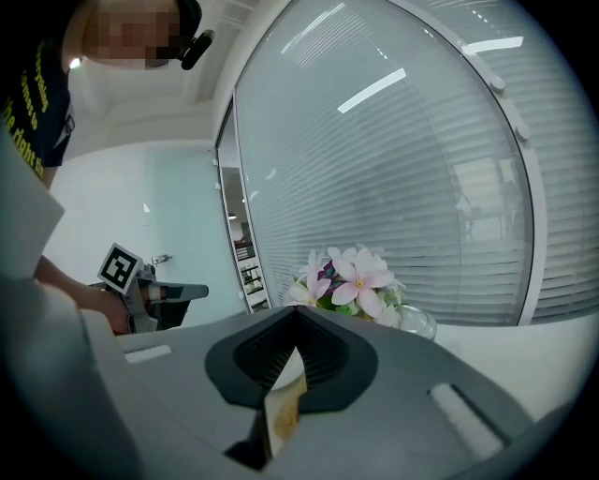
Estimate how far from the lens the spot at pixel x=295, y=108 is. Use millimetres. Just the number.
437
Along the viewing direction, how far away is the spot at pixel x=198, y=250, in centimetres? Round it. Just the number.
143
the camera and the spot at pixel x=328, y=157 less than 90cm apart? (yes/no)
yes
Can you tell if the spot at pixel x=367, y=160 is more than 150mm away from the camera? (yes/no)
yes
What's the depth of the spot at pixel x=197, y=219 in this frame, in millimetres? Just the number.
1447
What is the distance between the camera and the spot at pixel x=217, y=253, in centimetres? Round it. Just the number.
157
